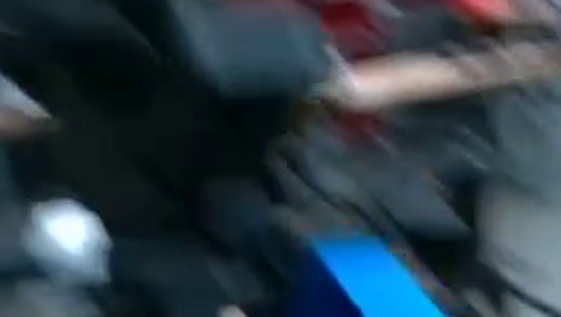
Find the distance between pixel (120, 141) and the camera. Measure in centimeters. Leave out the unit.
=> 24.2
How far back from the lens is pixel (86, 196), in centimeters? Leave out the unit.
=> 25.1
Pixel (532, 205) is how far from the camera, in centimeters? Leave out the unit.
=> 390.4
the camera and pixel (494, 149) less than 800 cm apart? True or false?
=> true
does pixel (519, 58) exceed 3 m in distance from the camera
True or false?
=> true
